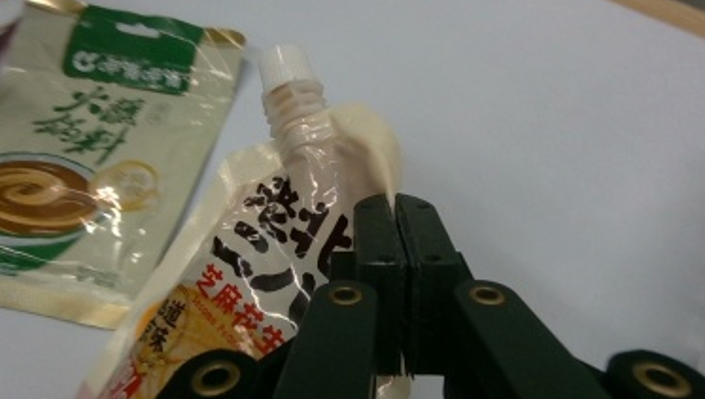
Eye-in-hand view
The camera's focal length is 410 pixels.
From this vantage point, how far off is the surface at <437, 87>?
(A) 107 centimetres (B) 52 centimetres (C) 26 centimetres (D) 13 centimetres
(C) 26 centimetres
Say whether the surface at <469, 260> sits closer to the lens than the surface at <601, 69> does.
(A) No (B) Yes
(B) Yes
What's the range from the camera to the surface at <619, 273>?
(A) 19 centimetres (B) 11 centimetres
(A) 19 centimetres
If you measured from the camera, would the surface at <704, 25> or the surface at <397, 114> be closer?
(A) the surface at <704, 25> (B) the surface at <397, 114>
(B) the surface at <397, 114>
